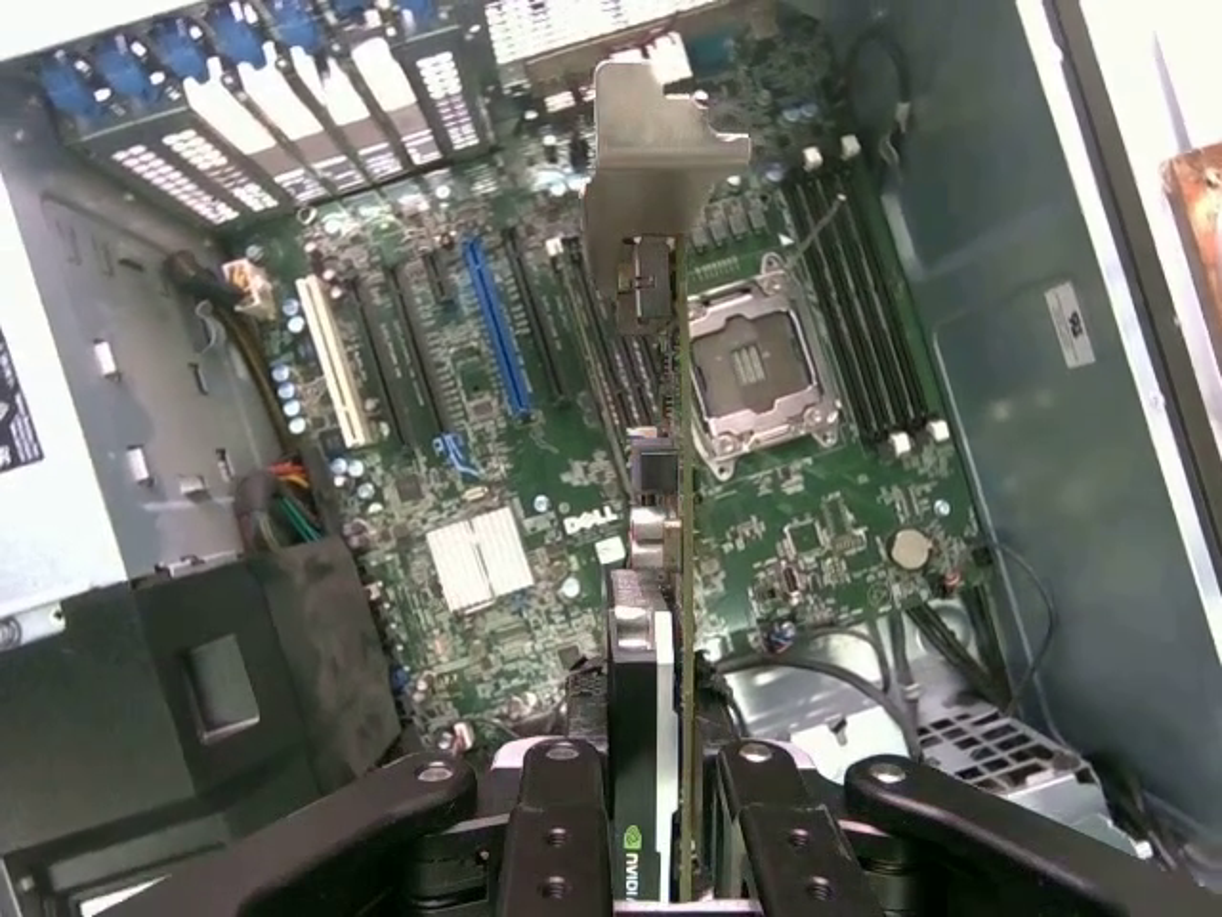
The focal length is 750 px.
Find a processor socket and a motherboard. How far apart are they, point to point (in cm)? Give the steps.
Processor socket: pixel (766, 396), depth ≈ 38.0 cm
Motherboard: pixel (455, 373), depth ≈ 37.9 cm
Offset across the image ≈ 15.7 cm
Depth offset = 38.0 - 37.9 = 0.1 cm
Straight-line distance = √(offset across the image² + depth offset²) = √(15.7² + 0.1²) = 15.7 cm
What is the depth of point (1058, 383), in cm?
29.1
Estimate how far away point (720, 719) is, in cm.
12.9
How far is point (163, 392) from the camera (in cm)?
28.8
